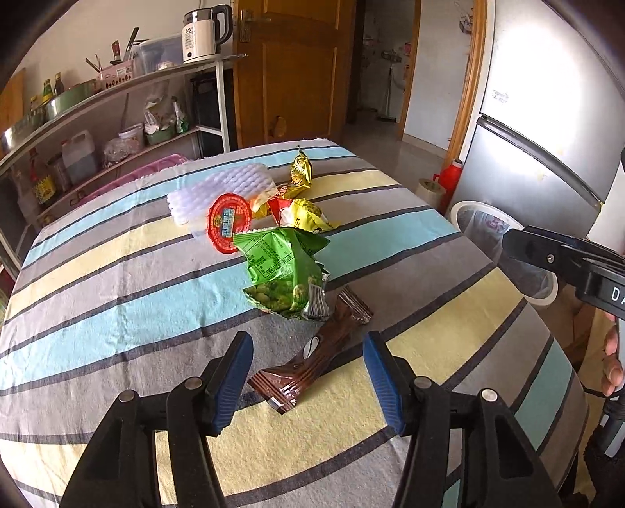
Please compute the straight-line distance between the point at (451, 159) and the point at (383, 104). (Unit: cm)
It comes to 258.5 cm.
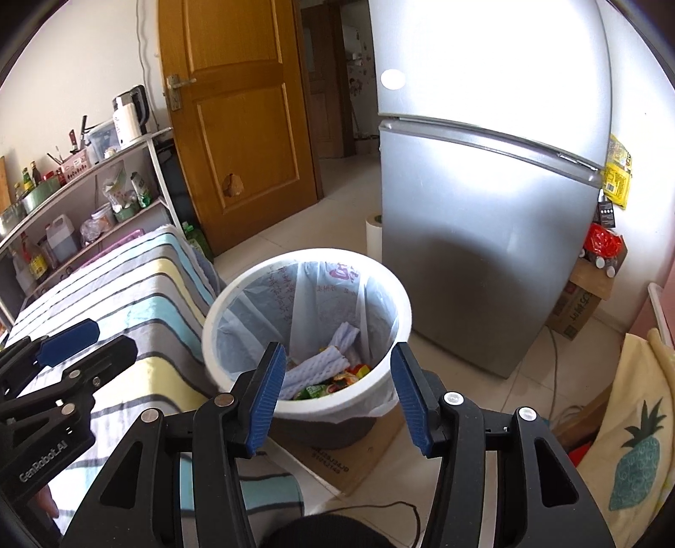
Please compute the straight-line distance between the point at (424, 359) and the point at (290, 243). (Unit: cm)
It comes to 88.0 cm.
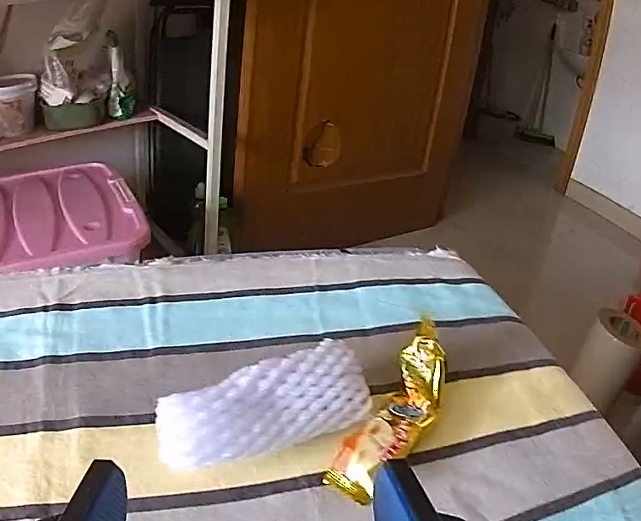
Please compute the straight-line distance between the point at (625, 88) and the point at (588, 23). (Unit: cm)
It comes to 134.2 cm.
